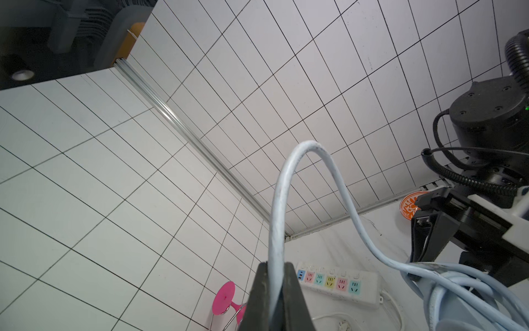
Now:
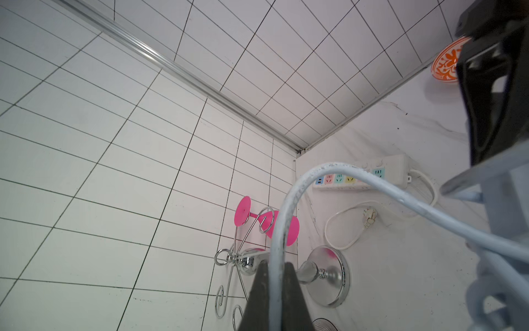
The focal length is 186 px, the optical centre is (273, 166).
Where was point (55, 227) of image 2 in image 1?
[40, 279]
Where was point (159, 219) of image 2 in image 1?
[139, 288]
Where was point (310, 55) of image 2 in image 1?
[309, 166]
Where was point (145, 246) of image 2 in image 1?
[115, 318]
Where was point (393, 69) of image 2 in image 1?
[372, 193]
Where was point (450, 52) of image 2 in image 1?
[413, 198]
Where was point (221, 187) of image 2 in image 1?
[206, 262]
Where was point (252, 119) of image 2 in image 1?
[249, 198]
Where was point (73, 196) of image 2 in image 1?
[71, 248]
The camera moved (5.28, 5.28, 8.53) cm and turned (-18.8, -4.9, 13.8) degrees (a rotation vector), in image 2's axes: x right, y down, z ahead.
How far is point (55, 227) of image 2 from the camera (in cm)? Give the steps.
Match in image 1: (40, 279)
Lens distortion: small, but non-square pixels can throw off triangulation
Depth: about 33.4 cm
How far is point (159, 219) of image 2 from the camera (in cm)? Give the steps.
Match in image 1: (139, 288)
Lens distortion: small, but non-square pixels can throw off triangulation
Depth: about 44.3 cm
